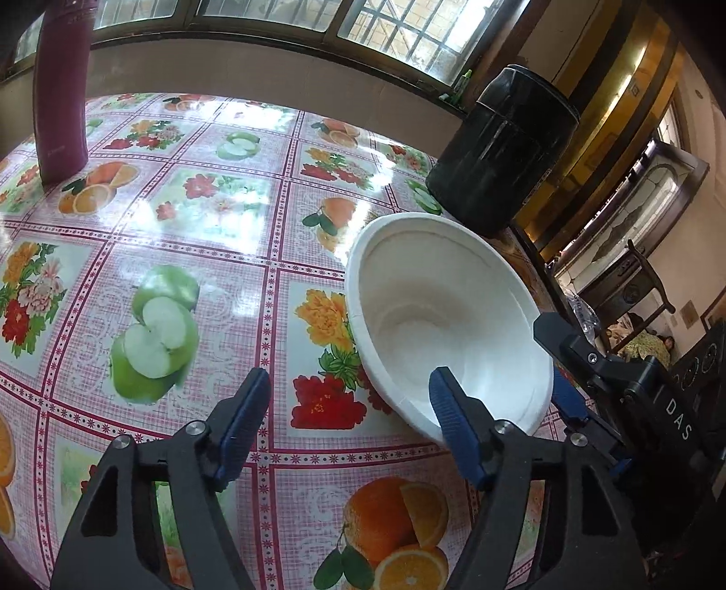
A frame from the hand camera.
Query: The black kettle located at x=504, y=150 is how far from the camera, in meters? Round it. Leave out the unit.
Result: 0.28
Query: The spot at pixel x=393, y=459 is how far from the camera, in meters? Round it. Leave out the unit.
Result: 0.13
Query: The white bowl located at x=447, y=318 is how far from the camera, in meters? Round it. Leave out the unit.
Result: 0.20
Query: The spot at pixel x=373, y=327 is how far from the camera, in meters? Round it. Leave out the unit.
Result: 0.17
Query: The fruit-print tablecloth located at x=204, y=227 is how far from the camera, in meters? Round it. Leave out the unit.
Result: 0.18
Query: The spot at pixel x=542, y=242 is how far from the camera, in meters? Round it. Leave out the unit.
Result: 1.16
